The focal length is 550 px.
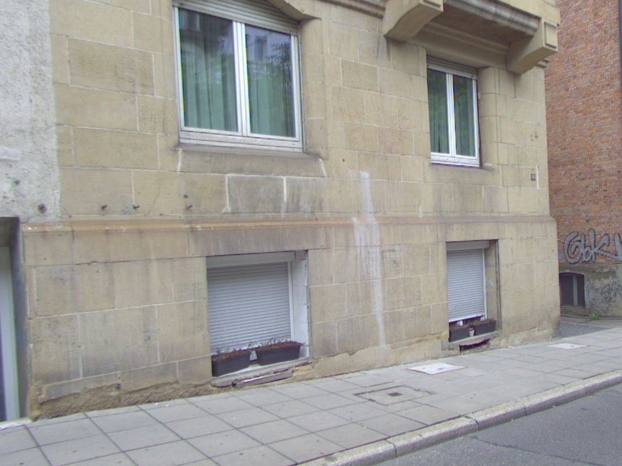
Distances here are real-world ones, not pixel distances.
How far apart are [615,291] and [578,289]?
1.31 m

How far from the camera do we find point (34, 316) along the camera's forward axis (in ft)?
17.4

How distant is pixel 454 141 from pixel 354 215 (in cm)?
287

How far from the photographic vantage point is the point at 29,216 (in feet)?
17.7

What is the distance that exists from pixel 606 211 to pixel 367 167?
9953 millimetres

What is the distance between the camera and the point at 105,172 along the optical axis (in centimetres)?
582

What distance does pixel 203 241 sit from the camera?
6284 mm

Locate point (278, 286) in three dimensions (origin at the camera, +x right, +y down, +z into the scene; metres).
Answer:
(-0.42, 0.68, 7.35)

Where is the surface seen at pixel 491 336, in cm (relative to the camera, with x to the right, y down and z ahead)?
(314, 173, 931)

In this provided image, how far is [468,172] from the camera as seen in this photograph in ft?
30.1

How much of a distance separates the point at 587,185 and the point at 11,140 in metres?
14.4

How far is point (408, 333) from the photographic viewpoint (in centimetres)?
810

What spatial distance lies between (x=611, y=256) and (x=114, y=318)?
13520 millimetres

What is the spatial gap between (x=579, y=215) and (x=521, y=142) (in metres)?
6.43

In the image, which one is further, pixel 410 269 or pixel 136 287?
pixel 410 269

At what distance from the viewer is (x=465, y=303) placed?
9382 millimetres

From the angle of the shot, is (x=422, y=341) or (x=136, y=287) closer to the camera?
(x=136, y=287)

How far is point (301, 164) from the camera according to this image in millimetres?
7205

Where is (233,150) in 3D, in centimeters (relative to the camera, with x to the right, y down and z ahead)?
(-91, -93, 667)

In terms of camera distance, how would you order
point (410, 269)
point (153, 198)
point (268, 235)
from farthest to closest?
point (410, 269)
point (268, 235)
point (153, 198)

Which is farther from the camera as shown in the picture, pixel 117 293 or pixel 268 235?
pixel 268 235

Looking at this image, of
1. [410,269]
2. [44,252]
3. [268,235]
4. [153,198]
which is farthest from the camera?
[410,269]

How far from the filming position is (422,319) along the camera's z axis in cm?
827
